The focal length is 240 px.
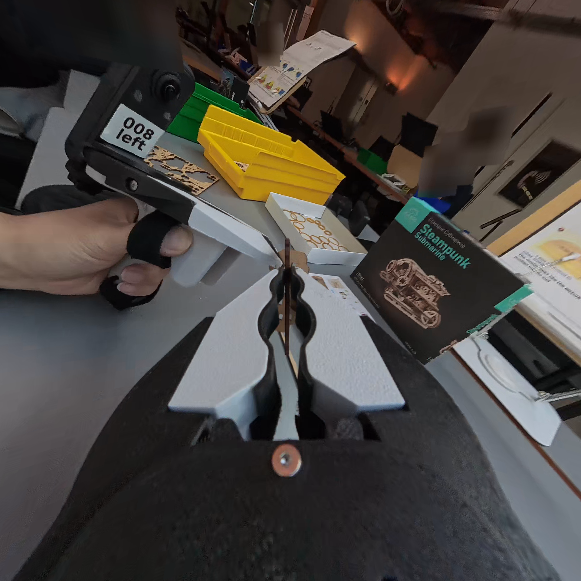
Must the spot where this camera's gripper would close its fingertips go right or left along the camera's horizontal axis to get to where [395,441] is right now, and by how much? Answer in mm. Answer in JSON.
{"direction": "right", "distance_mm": 26}

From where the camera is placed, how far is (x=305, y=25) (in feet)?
13.365

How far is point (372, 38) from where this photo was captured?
189.33 inches

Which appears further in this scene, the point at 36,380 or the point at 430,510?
the point at 36,380

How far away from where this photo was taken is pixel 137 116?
18.2 cm

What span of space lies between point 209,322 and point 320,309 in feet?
0.144

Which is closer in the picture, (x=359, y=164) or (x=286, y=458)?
(x=286, y=458)

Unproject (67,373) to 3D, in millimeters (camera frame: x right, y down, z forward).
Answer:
(-159, 59, 174)

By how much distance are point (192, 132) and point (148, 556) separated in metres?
0.777

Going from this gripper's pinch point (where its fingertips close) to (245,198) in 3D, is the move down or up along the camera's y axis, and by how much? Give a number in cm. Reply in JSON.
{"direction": "up", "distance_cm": 17.8}

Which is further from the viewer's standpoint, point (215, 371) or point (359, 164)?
point (359, 164)

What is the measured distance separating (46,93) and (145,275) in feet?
3.398

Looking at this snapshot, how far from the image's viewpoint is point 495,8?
11.407 ft

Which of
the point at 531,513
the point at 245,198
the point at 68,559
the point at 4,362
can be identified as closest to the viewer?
the point at 68,559

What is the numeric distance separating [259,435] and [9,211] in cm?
30.3

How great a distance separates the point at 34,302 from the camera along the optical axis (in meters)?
0.197

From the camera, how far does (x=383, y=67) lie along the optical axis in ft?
16.388

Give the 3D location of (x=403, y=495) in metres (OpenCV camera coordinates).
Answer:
(0.021, 0.038, 0.045)

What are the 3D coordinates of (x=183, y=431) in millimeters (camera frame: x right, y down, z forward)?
(-26, 34, 59)

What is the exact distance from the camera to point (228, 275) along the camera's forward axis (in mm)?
324

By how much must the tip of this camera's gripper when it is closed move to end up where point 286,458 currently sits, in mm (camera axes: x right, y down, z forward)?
(1, 49, -101)

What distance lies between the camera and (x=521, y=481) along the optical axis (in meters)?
0.304

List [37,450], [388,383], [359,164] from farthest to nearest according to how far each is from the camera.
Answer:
[359,164], [37,450], [388,383]

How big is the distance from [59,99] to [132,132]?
0.991 m

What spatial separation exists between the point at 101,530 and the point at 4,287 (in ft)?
0.711

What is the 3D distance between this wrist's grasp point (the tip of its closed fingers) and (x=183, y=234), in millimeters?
74

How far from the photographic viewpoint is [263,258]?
0.160 m
